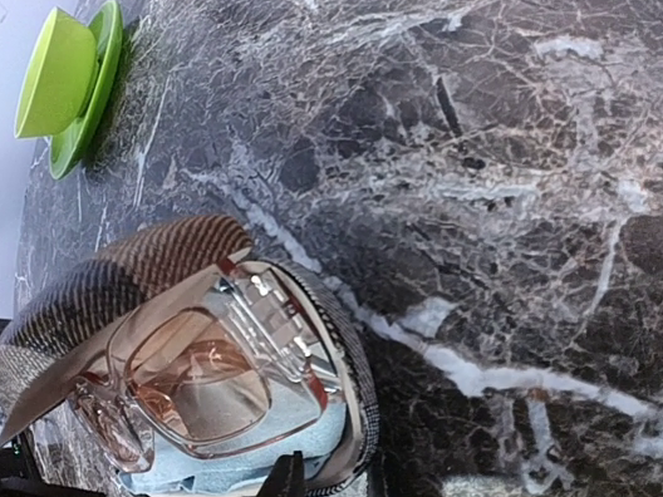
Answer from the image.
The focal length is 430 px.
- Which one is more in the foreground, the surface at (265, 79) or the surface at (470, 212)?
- The surface at (470, 212)
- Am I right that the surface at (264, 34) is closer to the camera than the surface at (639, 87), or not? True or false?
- False
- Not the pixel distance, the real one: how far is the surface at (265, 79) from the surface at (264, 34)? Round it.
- About 2 cm
